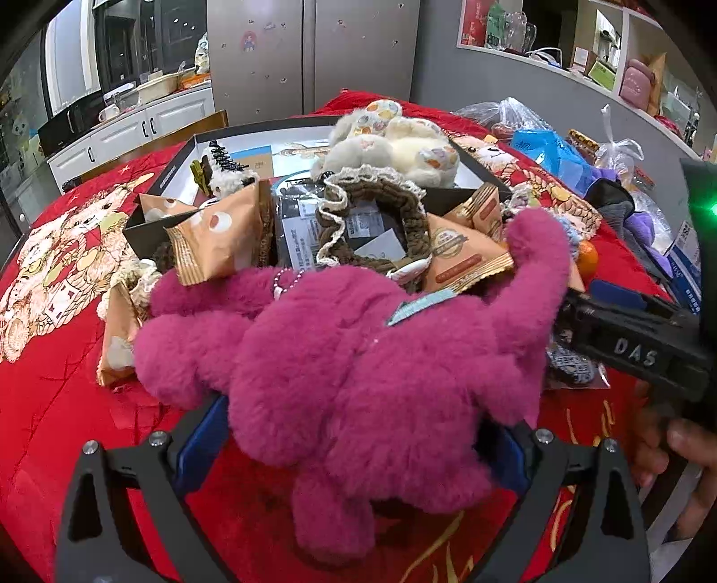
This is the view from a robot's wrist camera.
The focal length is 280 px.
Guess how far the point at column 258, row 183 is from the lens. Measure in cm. 11.8 cm.
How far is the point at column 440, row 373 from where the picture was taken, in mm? Somewhere near 71 mm.
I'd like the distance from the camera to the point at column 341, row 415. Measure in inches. 2.7 in or so.
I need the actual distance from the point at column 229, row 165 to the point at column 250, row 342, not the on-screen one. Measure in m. Close to 0.197 m.
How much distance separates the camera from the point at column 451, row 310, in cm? Depth: 8.6 cm.
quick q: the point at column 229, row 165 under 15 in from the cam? Yes.
